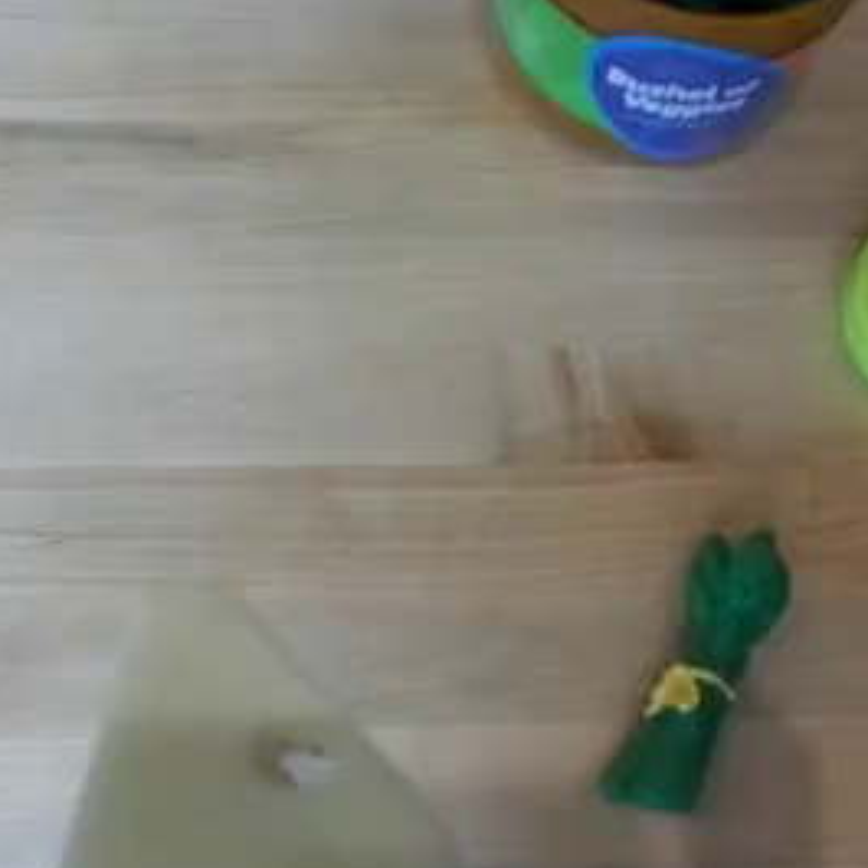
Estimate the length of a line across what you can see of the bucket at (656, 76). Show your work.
Physical size ≈ 11.6 cm
Edge pixels: (496, 27), (830, 27)
Apparent size = 830 - 496 = 334 px
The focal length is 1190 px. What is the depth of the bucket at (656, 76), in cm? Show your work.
Distance = focal length × physical size / apparent size = 1190 × 11.6 / 334 = 41.3 cm
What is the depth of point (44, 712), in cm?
38.8
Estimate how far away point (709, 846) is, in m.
0.393
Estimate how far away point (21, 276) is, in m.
0.444
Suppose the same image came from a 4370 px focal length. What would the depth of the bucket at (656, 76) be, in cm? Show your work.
Distance = focal length × physical size / apparent size = 4370 × 11.6 / 334 = 151.8 cm
